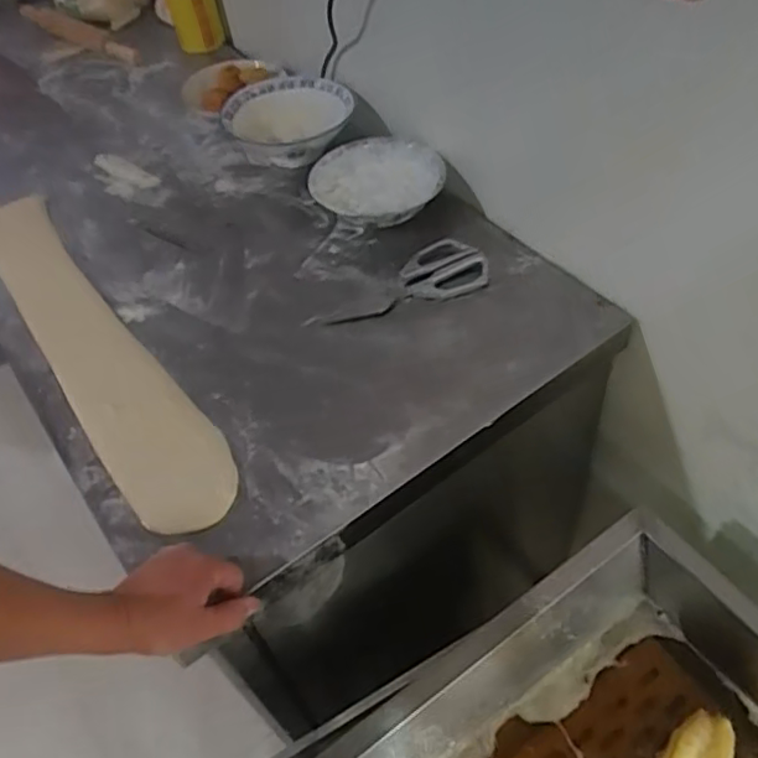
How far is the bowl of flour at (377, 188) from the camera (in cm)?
94.0
